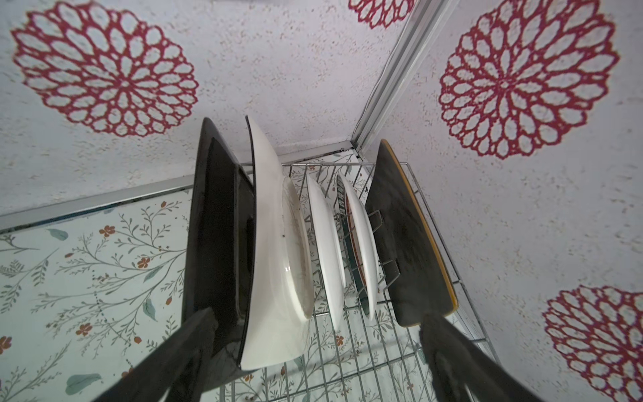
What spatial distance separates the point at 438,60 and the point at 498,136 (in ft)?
0.55

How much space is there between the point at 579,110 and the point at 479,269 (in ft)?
0.95

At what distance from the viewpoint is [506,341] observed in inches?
17.03

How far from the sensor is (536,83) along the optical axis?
1.018 ft

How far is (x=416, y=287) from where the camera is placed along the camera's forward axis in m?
0.28

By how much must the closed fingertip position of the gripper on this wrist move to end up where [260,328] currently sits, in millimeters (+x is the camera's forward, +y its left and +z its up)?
(58, 39, -34)

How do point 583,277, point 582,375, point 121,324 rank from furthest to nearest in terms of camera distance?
point 582,375, point 583,277, point 121,324

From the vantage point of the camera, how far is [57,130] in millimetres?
293

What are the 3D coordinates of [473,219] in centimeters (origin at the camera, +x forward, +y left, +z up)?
(43.0, -29.5, -4.2)

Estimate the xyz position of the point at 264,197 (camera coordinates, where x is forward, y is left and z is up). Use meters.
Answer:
(0.194, 0.047, -0.001)

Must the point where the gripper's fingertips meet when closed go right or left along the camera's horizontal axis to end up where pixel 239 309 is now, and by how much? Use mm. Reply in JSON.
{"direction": "left", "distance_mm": 63}

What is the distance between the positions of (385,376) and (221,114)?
1.569 ft

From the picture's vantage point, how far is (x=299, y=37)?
1.131 feet

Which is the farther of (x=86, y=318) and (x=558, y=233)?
(x=558, y=233)

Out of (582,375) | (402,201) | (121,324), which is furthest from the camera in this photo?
(582,375)

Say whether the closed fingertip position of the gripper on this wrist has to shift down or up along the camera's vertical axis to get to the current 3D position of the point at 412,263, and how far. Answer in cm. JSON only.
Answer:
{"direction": "down", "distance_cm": 3.4}

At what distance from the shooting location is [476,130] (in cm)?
38.8

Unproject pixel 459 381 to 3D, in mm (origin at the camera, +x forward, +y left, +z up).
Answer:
(76, -47, -59)

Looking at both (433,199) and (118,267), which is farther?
(433,199)

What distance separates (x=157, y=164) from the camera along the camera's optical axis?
1.338ft

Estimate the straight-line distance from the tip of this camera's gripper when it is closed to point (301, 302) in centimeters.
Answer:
12.8

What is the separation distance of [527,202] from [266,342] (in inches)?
16.59

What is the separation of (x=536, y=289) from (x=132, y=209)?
67.7 centimetres

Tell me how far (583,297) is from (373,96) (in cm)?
47.8

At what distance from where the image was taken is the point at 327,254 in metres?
0.23

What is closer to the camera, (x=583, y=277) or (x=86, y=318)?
(x=86, y=318)

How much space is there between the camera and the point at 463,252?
46.3 cm
